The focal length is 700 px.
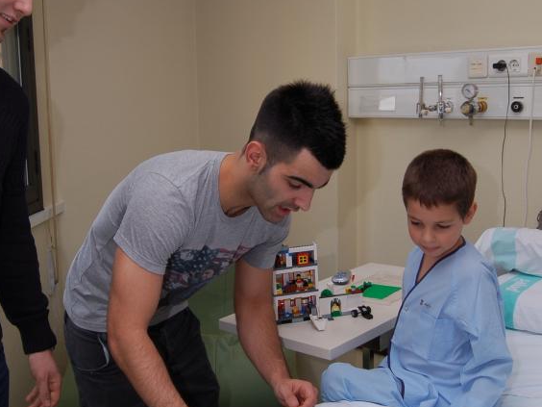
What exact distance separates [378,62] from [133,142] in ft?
3.62

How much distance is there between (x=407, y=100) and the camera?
275 cm

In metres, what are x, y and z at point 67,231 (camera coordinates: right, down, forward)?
(-0.82, 0.11, 2.79)

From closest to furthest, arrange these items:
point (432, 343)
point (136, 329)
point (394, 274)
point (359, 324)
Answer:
point (136, 329), point (432, 343), point (359, 324), point (394, 274)

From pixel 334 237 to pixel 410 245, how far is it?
1.02 ft

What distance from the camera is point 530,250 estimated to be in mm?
2160

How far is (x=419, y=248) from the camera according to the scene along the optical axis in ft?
5.76

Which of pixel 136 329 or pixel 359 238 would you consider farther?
pixel 359 238

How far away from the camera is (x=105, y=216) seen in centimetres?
154

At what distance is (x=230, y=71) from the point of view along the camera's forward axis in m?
3.26

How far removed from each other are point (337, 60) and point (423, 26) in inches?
13.8

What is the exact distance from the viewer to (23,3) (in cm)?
116

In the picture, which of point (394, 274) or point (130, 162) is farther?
point (130, 162)

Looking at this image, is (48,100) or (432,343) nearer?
(432,343)

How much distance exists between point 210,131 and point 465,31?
4.21ft

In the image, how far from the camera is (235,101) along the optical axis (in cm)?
326

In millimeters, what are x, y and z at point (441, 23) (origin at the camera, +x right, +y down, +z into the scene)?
(645, -681, 2707)

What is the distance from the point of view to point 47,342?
1399mm

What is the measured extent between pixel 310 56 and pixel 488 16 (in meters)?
0.72

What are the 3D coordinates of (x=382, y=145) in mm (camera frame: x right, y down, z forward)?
(459, -237, 2921)

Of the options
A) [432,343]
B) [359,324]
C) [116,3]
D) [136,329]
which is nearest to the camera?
[136,329]

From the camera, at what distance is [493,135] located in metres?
2.62

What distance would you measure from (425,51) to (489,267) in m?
1.37
